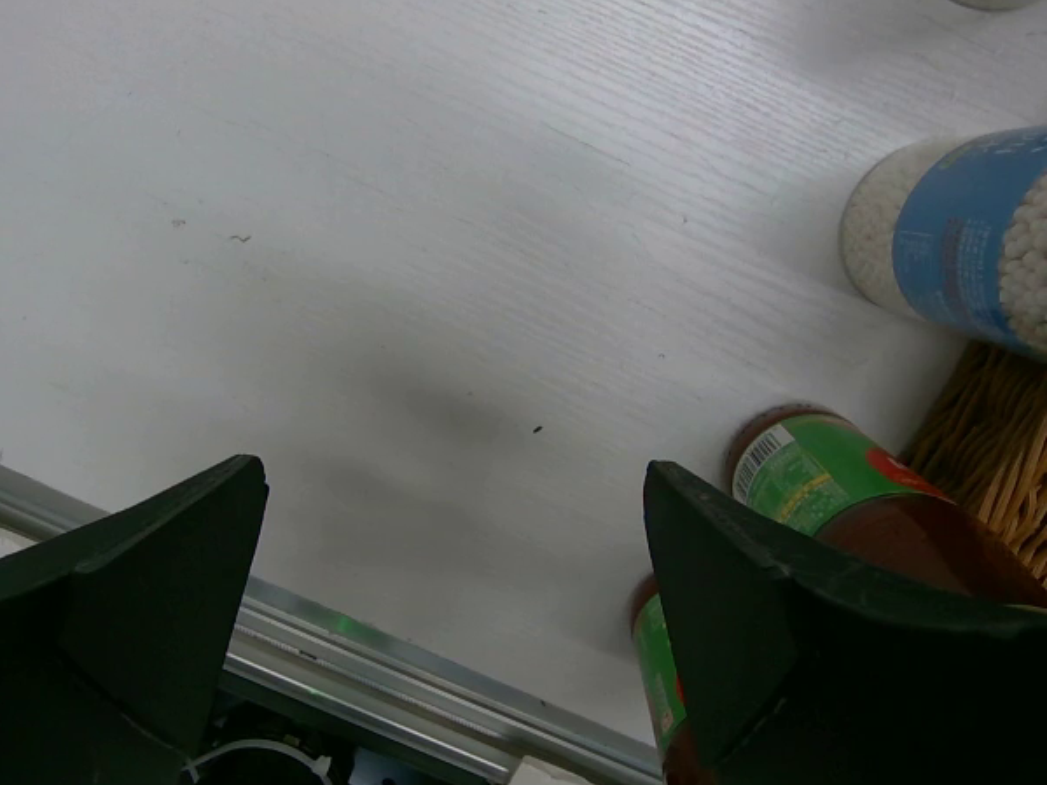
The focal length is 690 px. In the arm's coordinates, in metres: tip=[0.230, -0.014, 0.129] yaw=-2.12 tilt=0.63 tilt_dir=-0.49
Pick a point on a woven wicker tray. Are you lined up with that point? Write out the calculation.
Woven wicker tray: pixel (979, 444)
Going straight down, the gripper lands at: (477, 362)
Error right in the picture ≈ 0.170 m
Error up in the picture ≈ -0.020 m
Picture right, in the arm's axes = (cos(yaw), sin(yaw)) = (cos(-2.12), sin(-2.12)) = (-0.522, -0.853)
Picture up, in the arm's axes = (-sin(yaw), cos(yaw)) = (0.853, -0.522)
Move = error right * picture right + error up * picture up = 0.170 * (-0.522, -0.853) + (-0.020) * (0.853, -0.522) = (-0.106, -0.135) m
Goal = tip + move = (0.230, -0.014) + (-0.106, -0.135) = (0.124, -0.149) m
Distance to move = sqrt((-0.106)^2 + (-0.135)^2) = 0.172 m
Lined up (within 0.02 m)? 0.172 >= 0.02, so no
